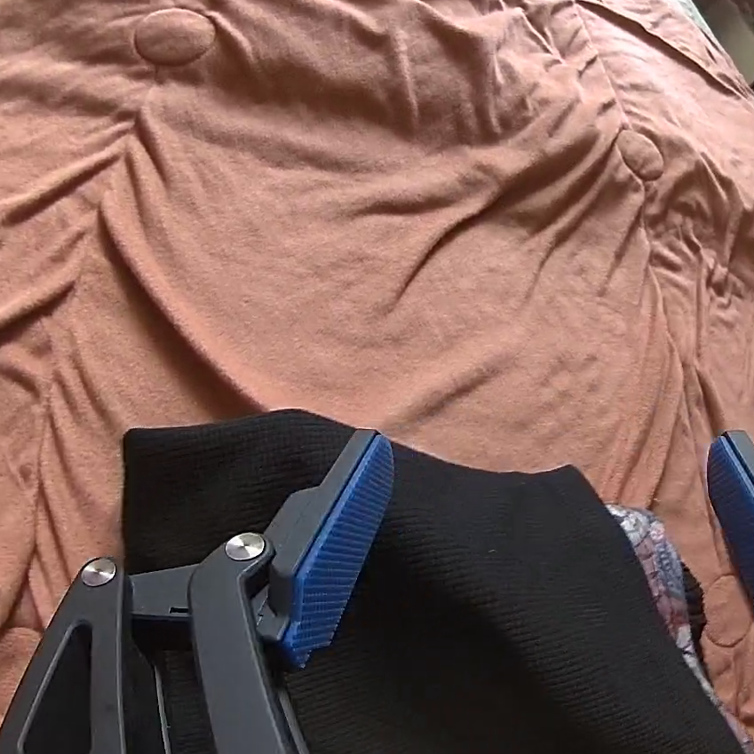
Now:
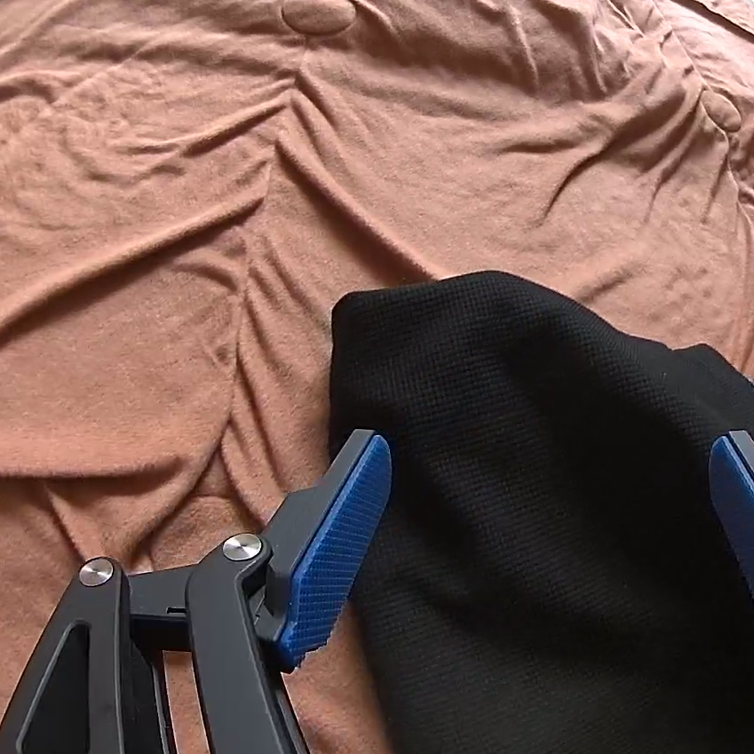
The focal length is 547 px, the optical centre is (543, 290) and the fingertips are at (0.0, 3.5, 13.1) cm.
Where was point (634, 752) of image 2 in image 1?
out of view
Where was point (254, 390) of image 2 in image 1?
[55, 519]
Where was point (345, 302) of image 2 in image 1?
[133, 437]
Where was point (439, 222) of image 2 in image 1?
[265, 311]
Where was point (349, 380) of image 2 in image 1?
[135, 528]
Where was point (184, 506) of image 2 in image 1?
[1, 636]
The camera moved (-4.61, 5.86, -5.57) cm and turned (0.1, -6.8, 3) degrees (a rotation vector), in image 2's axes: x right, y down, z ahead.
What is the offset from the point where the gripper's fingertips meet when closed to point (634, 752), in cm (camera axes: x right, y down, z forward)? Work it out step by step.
Match in image 1: out of view, so can't triangulate
Estimated depth ≈ 16.1 cm
Right of the camera ≈ 3.7 cm
Down from the camera ≈ 18.8 cm
From the fingertips = (right, down, depth) − fingertips = (3.7, 18.8, 16.1) − (0.0, 3.5, 13.1) = (3.7, 15.3, 3.0) cm
Between the fingers? no
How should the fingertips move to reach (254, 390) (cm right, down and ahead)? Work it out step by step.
Match in image 1: (55, 519)
Lens distortion: too large to triangulate
Estimated depth ≈ 21.8 cm
Right of the camera ≈ -13.0 cm
Down from the camera ≈ 4.5 cm
From the fingertips = (right, down, depth) − fingertips = (-13.0, 4.5, 21.8) − (0.0, 3.5, 13.1) = (-13.0, 1.0, 8.7) cm
Between the fingers? no
